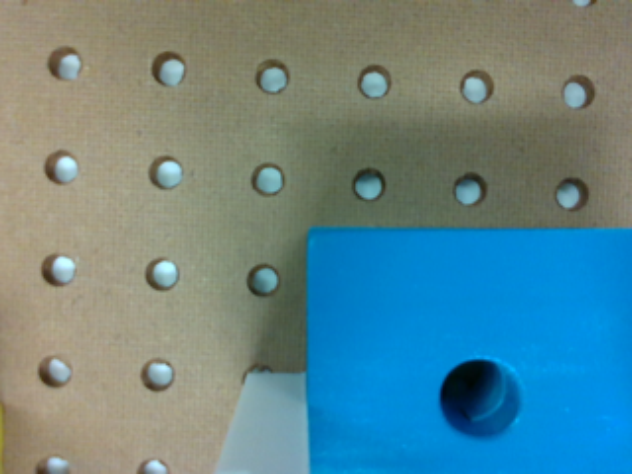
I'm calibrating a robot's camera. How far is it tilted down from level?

~88 degrees

